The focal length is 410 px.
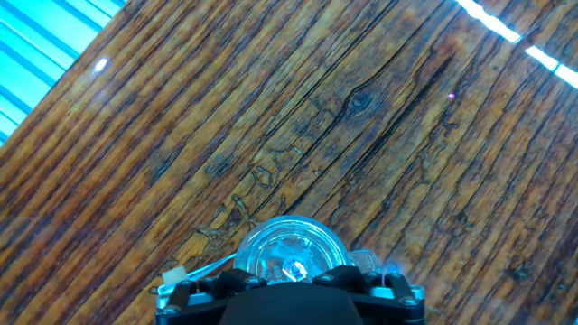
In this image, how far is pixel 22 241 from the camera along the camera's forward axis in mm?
436

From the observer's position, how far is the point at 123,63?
1.522 ft

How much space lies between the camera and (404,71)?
0.469 meters

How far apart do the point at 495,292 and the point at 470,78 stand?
9.36 inches

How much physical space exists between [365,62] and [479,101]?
0.136 m

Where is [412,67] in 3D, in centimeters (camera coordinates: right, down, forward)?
(13.7, -11.6, 46.9)

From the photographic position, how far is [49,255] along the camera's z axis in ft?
1.427

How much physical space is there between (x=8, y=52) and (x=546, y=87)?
0.617 metres

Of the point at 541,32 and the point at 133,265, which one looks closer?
the point at 133,265

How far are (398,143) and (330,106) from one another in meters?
0.087

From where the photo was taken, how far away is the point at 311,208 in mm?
446

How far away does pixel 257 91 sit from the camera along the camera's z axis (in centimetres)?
46.3

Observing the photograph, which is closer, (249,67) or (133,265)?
(133,265)

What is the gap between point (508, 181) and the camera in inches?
17.86

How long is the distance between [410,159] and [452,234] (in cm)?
9.2

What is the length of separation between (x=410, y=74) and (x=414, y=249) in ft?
0.647

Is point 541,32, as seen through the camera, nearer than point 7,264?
No

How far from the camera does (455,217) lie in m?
0.447

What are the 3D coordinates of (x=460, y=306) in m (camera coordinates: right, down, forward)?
(0.178, 0.147, 0.435)

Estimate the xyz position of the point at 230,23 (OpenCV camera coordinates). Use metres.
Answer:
(-0.071, -0.168, 0.473)

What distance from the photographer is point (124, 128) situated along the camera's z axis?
454 millimetres
